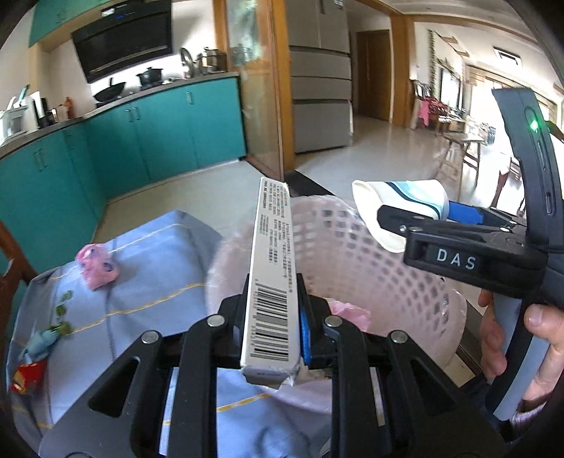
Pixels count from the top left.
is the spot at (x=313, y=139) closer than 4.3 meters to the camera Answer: yes
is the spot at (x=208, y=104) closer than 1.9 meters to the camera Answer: yes
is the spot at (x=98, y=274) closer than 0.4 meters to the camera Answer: yes
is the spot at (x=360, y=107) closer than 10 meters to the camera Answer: yes
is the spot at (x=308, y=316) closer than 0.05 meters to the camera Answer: no
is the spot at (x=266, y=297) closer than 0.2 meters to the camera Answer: yes
